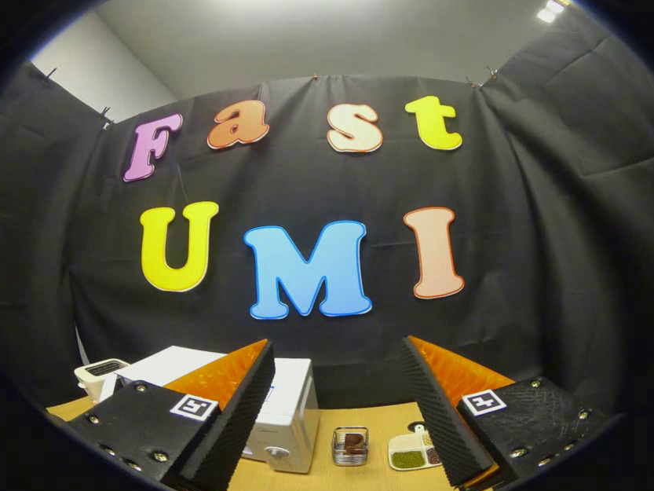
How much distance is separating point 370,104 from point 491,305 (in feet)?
2.823

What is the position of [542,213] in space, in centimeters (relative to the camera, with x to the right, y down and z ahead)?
(66.6, -10.5, 55.8)

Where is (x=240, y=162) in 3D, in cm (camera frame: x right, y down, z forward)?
(-26.4, -28.4, 69.3)

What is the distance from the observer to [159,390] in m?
0.067

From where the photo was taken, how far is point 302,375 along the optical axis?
0.464 meters

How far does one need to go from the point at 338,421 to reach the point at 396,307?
401mm

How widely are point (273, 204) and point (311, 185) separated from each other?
12.2cm

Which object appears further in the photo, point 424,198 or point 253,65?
point 253,65

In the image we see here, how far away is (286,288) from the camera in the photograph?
2.130 ft

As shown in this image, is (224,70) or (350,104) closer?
(350,104)

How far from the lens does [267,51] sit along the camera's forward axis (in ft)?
4.399

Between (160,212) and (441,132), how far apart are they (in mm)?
985

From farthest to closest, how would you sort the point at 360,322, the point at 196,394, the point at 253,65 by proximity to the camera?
the point at 253,65
the point at 360,322
the point at 196,394

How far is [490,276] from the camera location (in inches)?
25.48

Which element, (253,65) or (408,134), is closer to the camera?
(408,134)

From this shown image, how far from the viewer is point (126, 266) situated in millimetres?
641

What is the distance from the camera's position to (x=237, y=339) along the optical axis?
0.623 metres

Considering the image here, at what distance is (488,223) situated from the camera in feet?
2.195

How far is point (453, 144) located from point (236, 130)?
732 mm

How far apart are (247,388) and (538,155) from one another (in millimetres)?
937

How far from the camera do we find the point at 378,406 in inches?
23.29

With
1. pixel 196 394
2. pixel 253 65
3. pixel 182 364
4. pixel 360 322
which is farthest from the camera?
pixel 253 65

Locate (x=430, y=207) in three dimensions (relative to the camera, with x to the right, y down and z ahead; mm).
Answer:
(304, -124, 685)
